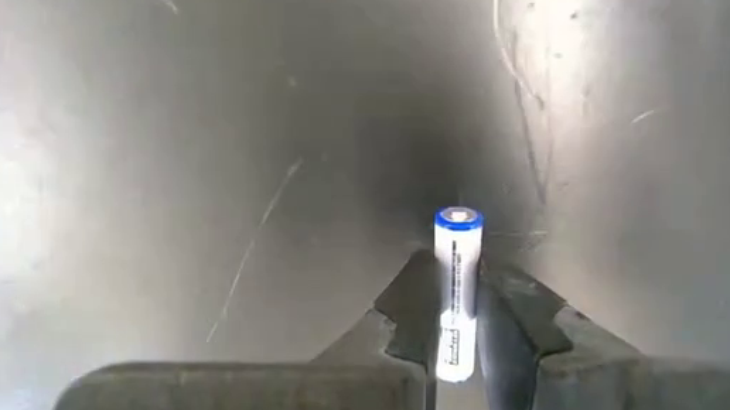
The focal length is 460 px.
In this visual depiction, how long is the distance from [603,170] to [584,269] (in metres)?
0.026

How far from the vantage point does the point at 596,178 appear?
4.30 inches

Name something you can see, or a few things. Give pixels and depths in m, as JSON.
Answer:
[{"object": "white battery", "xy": [457, 287], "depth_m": 0.100}]

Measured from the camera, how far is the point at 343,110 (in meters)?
0.115

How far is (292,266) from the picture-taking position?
0.414 feet

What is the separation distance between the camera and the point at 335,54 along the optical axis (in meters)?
0.112

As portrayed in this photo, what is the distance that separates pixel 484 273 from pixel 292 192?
2.19 inches

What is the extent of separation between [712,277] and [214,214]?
0.130 m

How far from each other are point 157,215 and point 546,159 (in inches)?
4.07

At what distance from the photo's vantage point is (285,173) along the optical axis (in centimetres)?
12.1

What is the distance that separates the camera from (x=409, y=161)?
115mm

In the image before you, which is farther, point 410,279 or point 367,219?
point 367,219

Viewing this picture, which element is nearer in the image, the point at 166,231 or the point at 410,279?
the point at 410,279

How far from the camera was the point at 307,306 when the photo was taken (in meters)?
0.128

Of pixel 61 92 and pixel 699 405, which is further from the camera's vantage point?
pixel 61 92

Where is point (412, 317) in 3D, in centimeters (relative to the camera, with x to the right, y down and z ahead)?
(0.8, 1.8, 7.3)

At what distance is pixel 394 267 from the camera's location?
4.82 inches

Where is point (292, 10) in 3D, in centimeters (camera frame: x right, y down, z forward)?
(-1.7, -4.7, 11.1)
